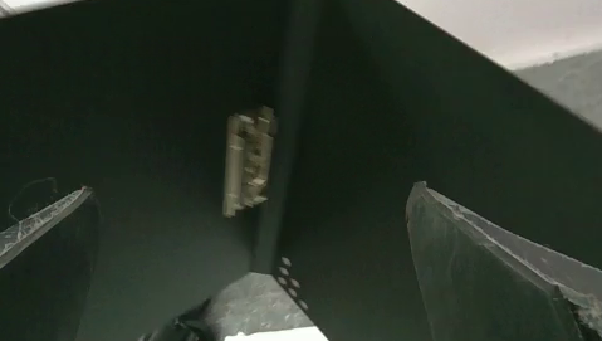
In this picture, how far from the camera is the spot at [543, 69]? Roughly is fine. It's about 0.65 m away.
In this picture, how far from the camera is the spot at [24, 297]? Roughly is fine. It's about 0.10 m away.
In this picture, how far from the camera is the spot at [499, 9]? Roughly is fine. It's about 0.64 m away.
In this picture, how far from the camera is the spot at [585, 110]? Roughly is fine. It's about 0.58 m away.
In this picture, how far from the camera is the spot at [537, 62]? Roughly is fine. It's about 0.66 m away.
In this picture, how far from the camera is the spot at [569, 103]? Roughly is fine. It's about 0.59 m away.
